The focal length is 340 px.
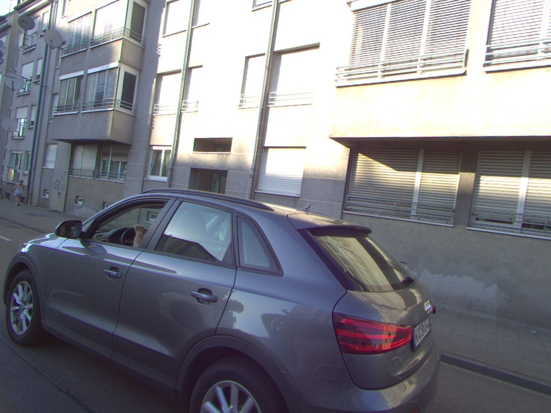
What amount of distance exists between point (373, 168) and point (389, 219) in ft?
4.07

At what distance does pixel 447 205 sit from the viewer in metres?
6.94

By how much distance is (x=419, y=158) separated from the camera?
7366mm

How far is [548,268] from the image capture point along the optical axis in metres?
5.76

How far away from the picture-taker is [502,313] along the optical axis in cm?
608

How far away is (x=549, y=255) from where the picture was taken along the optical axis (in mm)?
5754

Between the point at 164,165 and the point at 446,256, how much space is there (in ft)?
34.6

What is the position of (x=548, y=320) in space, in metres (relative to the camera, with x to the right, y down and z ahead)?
(4.83, 1.94, 5.68)

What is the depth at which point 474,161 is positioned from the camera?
6640mm

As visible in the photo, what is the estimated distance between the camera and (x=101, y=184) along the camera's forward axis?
52.0 ft

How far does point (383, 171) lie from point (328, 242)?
651cm

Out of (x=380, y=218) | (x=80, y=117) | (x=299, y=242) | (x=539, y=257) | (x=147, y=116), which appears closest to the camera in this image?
(x=299, y=242)

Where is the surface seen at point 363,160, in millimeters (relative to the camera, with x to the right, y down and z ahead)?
(2160, -1086, 8185)

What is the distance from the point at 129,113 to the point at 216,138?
17.4 ft

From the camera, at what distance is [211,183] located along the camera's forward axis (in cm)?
1271

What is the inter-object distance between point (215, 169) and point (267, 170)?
2.07m

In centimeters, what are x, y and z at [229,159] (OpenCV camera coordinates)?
(-143, -141, 1085)

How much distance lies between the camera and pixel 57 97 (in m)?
17.1

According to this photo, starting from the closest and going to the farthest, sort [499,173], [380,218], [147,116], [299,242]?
[299,242] < [499,173] < [380,218] < [147,116]

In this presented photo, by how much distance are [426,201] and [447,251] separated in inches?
44.1

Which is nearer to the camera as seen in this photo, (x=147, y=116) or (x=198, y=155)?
(x=198, y=155)

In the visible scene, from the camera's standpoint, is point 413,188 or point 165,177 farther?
point 165,177

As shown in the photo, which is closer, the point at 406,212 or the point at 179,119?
the point at 406,212
